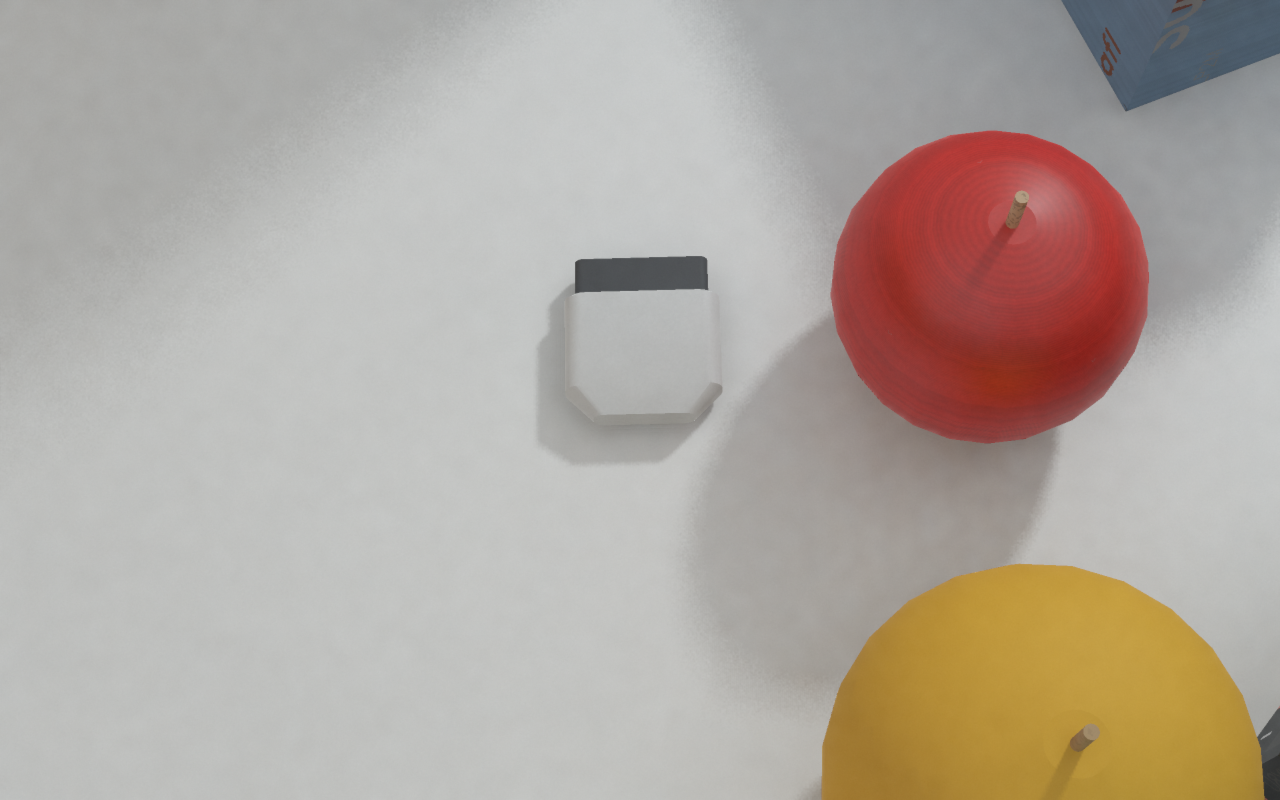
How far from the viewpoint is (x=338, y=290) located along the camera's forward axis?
0.39 metres

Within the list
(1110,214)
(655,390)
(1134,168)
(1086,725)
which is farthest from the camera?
(1134,168)

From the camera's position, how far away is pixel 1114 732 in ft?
0.92

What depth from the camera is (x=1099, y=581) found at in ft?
1.00

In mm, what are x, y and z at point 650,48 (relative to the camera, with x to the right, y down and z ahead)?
(2, -80, 408)

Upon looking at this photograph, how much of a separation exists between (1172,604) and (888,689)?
91 millimetres

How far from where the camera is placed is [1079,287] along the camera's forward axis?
0.33 meters

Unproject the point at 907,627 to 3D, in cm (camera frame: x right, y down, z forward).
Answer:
(4.6, 3.9, 30.5)

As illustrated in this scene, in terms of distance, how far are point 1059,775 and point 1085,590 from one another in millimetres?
35

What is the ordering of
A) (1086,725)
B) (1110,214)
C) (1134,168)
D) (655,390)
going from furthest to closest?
(1134,168) → (655,390) → (1110,214) → (1086,725)

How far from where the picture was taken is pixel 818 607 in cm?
36.1

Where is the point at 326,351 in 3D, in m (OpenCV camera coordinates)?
(-0.067, -0.010, 0.383)

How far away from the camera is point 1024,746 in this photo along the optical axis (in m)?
0.28

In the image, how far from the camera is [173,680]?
35.8 cm

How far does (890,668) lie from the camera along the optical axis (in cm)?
30.0

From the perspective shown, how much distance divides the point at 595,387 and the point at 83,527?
0.362ft

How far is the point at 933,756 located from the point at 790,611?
0.255ft

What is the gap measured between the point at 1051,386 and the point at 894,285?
3.5 cm

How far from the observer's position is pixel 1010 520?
36.6 cm

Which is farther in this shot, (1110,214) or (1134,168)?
(1134,168)

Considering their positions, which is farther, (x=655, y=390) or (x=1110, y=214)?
(x=655, y=390)

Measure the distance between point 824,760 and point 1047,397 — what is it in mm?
80

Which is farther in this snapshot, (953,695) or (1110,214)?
(1110,214)
